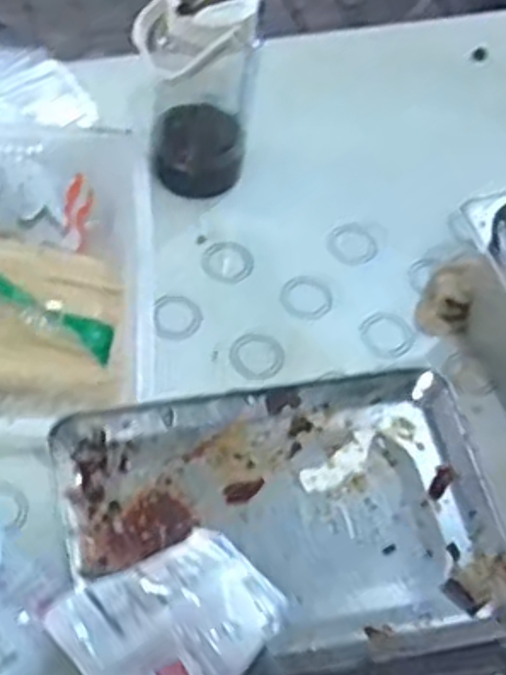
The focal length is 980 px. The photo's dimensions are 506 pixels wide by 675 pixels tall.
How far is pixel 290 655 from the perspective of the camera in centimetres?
70.4

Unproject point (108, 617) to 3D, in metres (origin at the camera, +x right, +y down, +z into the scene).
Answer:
(-0.098, 0.190, 0.643)

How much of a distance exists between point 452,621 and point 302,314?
0.413 meters

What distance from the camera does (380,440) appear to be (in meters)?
0.821

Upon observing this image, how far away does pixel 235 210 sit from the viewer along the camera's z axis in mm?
1136

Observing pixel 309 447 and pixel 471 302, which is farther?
pixel 471 302

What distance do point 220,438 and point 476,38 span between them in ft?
2.712

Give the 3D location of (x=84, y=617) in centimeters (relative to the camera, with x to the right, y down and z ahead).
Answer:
(-11.4, 18.9, 64.1)

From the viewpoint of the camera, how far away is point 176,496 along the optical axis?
76.0 cm

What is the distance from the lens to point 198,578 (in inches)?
26.57

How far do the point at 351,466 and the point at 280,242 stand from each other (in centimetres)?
39.4

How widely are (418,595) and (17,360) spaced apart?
41.0cm

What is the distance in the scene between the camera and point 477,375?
3.258 ft

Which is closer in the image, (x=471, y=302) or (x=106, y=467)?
(x=106, y=467)

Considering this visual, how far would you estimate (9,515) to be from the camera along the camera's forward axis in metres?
0.829

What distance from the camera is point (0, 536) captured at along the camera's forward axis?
2.676ft

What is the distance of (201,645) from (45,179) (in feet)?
1.738

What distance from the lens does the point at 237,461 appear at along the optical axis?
785 millimetres

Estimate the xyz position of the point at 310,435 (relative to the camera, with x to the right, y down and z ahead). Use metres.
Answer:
(0.047, 0.082, 0.816)

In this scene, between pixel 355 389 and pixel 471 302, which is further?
pixel 471 302
